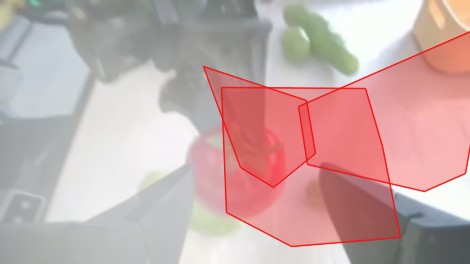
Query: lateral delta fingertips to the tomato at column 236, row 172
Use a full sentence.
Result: For the fingers to line up with the tomato at column 236, row 172, the hand should shift 1.2 cm to the left.
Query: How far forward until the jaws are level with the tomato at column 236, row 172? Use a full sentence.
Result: The approach-axis offset between the TCP and the tomato at column 236, row 172 is 2.9 cm.
